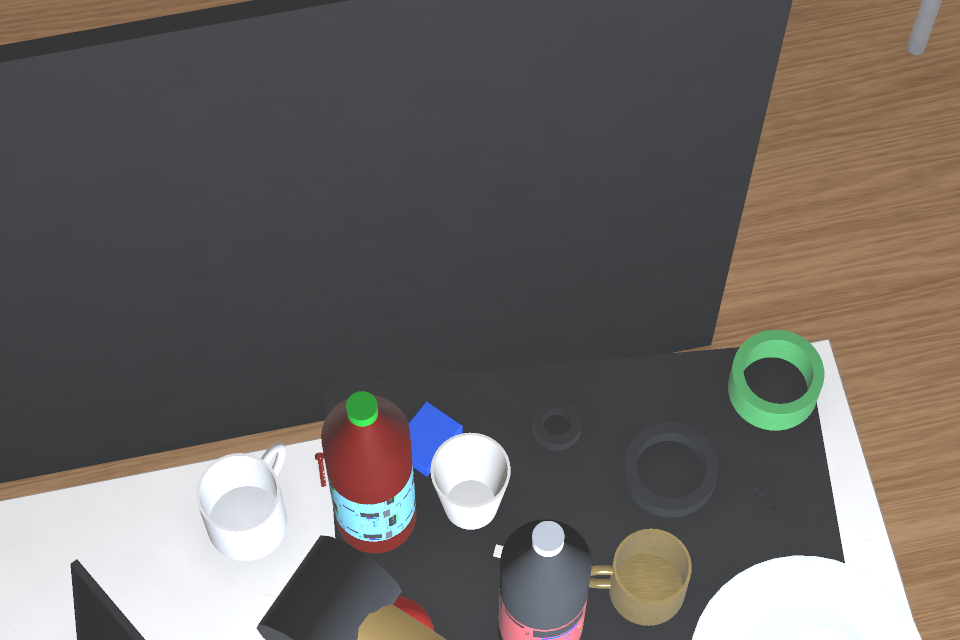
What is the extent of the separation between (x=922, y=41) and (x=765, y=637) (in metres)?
1.377

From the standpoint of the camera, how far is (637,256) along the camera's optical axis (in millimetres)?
2900

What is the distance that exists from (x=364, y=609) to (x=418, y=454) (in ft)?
2.091

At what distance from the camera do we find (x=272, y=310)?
9.241 ft

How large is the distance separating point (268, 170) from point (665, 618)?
670 mm

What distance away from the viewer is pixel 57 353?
2.799m

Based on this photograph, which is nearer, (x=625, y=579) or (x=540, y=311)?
(x=625, y=579)

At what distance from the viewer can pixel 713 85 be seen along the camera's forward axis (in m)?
2.524

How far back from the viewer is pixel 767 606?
233.2 centimetres

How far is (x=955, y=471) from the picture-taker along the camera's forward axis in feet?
10.337

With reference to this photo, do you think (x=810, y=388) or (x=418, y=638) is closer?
(x=418, y=638)

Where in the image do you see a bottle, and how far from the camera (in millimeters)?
(543, 582), 2079 millimeters

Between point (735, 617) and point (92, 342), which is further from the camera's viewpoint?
point (92, 342)

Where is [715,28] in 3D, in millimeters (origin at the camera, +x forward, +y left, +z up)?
(2409, -258, 319)

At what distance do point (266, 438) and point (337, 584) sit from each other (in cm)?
143.3

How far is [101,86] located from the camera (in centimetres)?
225.6

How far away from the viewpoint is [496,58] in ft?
7.773

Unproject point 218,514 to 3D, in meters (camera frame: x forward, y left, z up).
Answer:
(2.379, 0.282, -0.210)
